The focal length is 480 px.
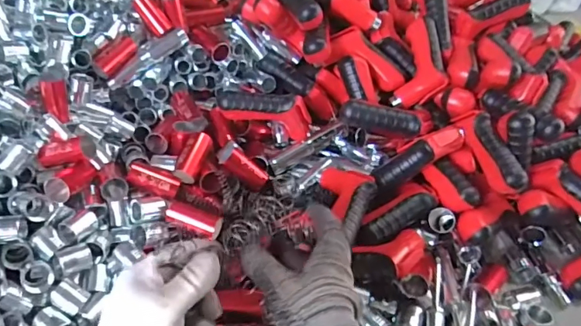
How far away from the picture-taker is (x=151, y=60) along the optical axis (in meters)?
0.67

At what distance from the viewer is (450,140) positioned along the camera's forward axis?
61.6 cm

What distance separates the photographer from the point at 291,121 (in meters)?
0.67

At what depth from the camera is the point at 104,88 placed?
67.6 centimetres

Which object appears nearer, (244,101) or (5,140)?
(5,140)

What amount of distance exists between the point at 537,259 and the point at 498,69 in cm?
25.9

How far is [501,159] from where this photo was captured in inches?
23.86

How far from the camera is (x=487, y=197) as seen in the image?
659 millimetres

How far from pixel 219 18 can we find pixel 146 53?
137 millimetres

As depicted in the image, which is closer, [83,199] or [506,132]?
[83,199]

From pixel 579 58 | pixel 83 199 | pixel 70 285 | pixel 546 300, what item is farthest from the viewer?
pixel 579 58

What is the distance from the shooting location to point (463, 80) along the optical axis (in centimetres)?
69.8

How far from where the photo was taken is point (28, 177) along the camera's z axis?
1.828ft

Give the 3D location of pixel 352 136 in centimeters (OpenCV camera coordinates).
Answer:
(8.9, -3.8, 69.9)

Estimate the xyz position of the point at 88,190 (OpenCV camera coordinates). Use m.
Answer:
(-0.244, 0.033, 0.565)

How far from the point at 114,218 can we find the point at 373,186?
317mm

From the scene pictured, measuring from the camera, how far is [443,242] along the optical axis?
63.8 cm

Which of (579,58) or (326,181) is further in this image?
(579,58)

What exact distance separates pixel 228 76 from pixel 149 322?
0.45 m

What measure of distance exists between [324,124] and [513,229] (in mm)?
299

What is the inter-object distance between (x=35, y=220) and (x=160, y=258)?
199 millimetres

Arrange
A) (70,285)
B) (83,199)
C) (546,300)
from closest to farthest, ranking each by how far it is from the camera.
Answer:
1. (70,285)
2. (83,199)
3. (546,300)

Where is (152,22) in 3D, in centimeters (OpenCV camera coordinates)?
(-20.0, -20.2, 67.9)
